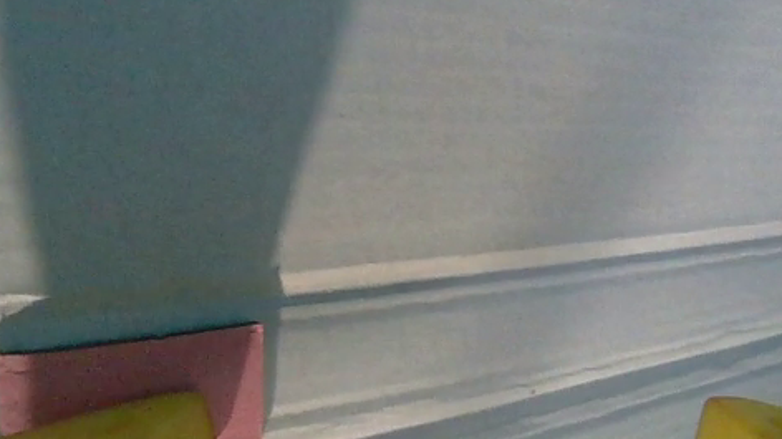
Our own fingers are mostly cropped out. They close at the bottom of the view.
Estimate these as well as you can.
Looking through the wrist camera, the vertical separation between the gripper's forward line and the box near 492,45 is 46mm up.
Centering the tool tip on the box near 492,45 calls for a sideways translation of 6mm right.
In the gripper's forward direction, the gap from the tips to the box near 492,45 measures 40mm.
